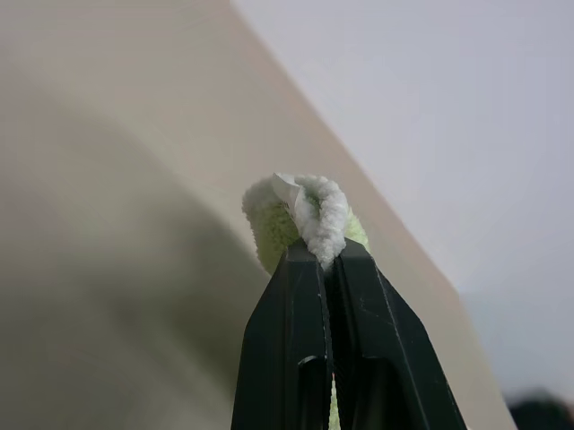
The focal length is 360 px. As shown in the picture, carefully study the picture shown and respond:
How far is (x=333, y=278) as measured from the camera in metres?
0.074

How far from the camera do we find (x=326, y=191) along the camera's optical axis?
0.092 metres

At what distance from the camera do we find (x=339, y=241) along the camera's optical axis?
0.079 metres

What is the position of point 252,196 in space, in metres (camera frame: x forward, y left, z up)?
(0.116, 0.011, 0.007)

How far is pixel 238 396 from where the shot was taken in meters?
0.056

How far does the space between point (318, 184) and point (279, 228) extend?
0.022 metres

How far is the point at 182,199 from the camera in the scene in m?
0.203

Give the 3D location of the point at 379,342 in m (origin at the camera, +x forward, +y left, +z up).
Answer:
(0.060, -0.016, -0.022)

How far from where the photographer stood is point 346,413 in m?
0.064

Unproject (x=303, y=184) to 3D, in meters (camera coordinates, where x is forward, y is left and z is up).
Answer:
(0.102, -0.005, 0.009)

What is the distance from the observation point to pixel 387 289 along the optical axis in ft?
0.228

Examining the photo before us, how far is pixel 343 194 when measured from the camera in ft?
0.295

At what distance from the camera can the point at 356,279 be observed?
7.0cm
